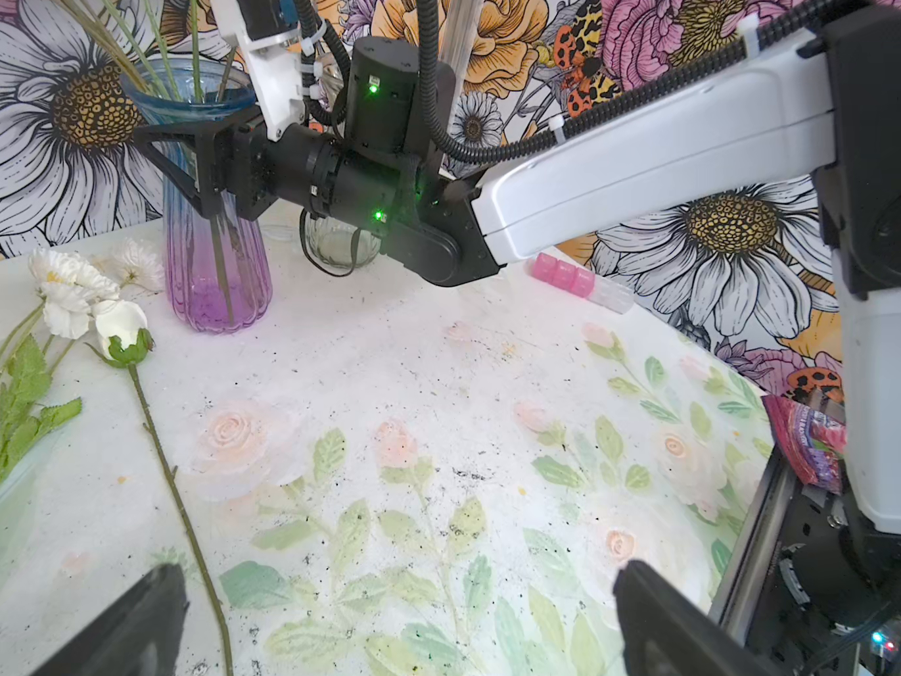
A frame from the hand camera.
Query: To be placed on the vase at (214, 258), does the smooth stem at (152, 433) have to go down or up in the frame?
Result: Up.
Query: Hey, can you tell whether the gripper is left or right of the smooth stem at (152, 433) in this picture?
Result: Right.
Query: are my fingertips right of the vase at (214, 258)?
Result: Yes.
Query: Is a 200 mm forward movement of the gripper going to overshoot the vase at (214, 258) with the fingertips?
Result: No.
